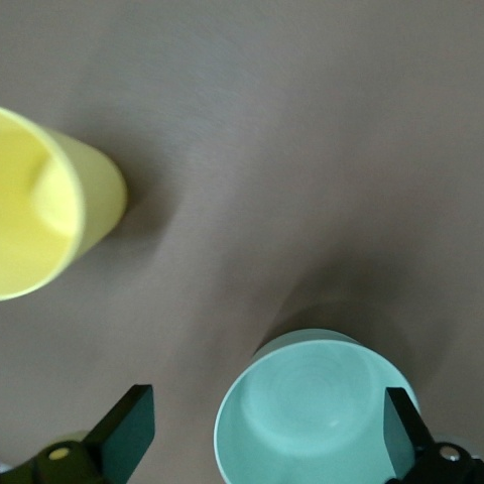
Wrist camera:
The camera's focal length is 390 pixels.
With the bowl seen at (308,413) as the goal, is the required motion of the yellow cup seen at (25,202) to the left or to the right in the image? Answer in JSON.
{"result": "right"}
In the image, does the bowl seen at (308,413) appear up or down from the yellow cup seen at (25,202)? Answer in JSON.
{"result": "down"}
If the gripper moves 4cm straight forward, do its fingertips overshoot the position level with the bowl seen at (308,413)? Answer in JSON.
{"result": false}
